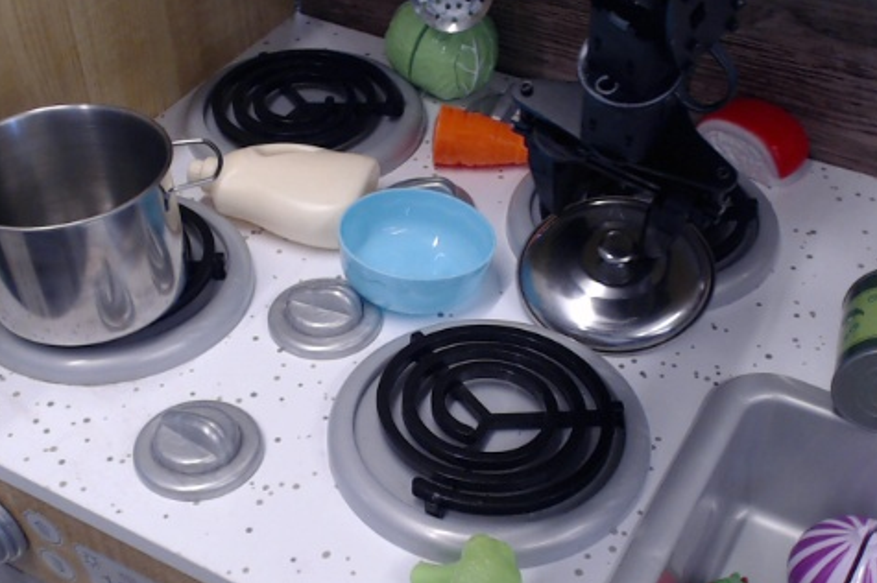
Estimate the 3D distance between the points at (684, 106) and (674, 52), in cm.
7.9
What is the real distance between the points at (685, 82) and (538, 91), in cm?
6.2
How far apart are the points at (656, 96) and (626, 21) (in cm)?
3.7
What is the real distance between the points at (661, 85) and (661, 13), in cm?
3.4
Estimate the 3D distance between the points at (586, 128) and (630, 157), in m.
0.02
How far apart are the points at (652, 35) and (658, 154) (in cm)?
7.9
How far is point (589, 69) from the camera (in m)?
0.43
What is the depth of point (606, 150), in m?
0.47
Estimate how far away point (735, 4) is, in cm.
40.6
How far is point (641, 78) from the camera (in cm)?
41.4
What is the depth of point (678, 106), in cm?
47.2
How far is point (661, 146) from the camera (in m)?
0.47
